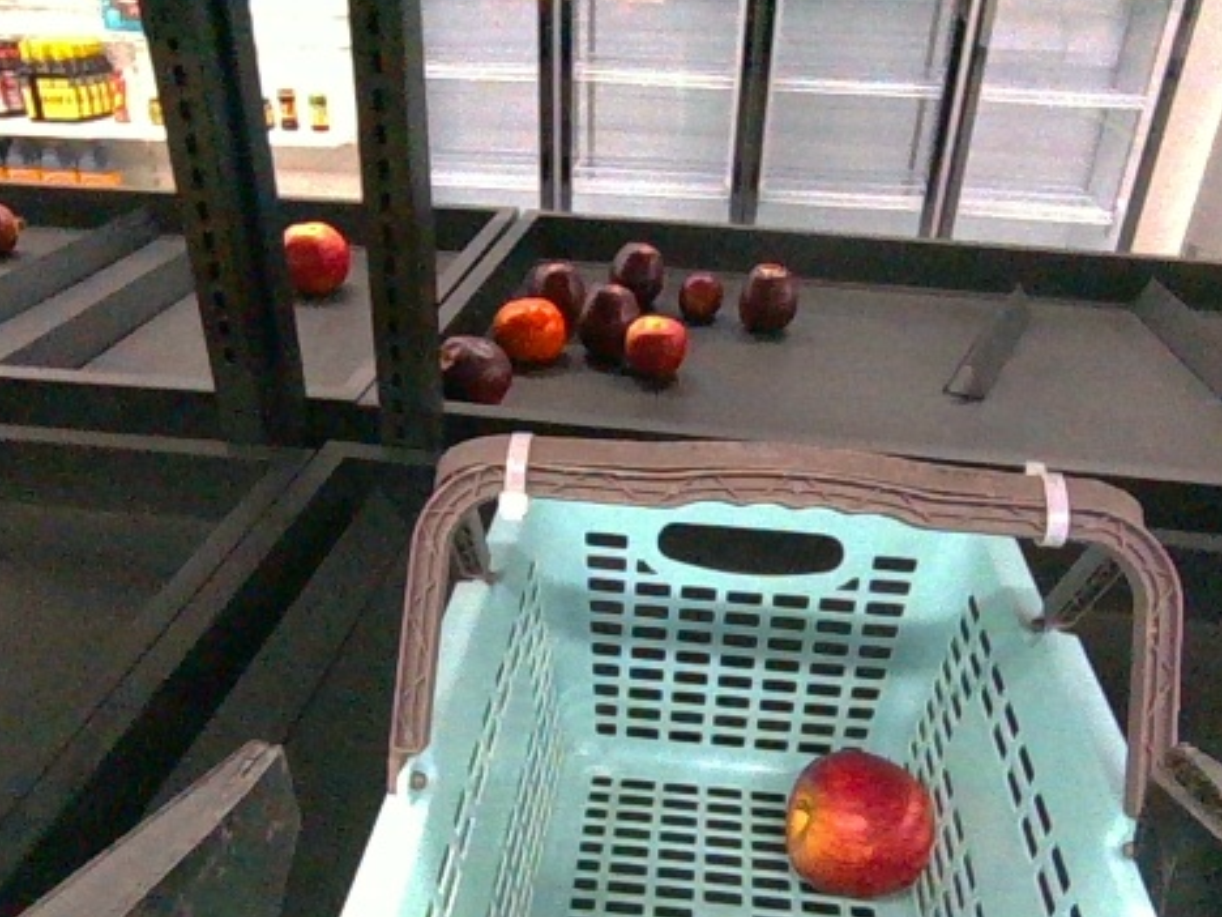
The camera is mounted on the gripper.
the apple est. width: 8.0 cm
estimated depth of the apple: 54.9 cm
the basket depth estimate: 65.8 cm
